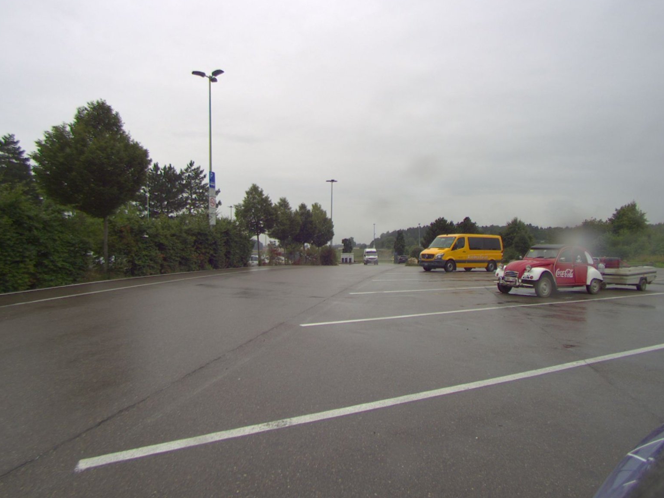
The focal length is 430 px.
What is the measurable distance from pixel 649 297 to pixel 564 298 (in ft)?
8.07

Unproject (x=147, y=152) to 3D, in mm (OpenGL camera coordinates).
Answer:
(-7102, 3576, -15948)

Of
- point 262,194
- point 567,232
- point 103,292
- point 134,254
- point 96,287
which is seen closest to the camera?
point 103,292

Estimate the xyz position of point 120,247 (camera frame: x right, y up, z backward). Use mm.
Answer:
(-7889, 38, -15390)

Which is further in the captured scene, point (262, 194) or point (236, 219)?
point (262, 194)

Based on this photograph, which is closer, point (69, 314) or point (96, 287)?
point (69, 314)

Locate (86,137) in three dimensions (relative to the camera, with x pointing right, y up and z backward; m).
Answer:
(-8.31, 3.64, -13.79)

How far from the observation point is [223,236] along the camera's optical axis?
2311 cm

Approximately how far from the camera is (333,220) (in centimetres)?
4707

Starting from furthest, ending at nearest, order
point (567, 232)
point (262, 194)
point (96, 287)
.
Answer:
1. point (567, 232)
2. point (262, 194)
3. point (96, 287)

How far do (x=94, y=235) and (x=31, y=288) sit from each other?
2478mm

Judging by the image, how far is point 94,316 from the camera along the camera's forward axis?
760 cm

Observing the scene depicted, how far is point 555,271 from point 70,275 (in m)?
14.7

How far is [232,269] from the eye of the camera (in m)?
21.4

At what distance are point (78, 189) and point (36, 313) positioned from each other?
7568 mm

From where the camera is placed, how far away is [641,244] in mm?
64503

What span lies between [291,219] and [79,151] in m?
21.2

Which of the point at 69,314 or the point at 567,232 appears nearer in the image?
the point at 69,314

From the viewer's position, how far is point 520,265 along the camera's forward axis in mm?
13027

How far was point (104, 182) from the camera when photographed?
1428cm

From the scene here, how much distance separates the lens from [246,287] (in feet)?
42.3

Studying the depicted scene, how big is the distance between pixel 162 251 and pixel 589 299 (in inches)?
583

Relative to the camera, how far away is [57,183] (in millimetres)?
13826
